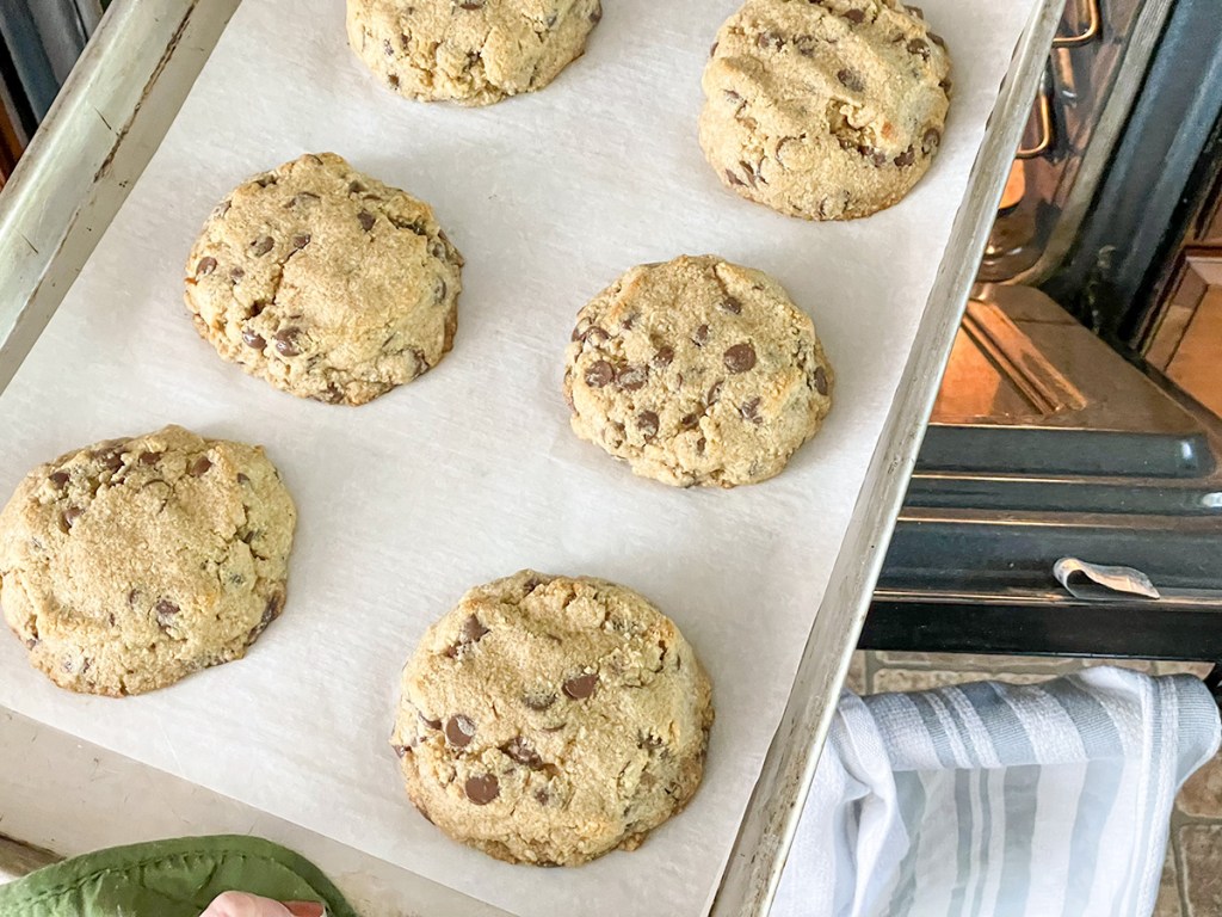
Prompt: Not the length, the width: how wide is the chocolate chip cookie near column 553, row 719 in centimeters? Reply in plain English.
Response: It's about 9.5 centimetres across.

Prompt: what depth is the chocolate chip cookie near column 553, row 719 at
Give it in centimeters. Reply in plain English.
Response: About 51.5 centimetres.

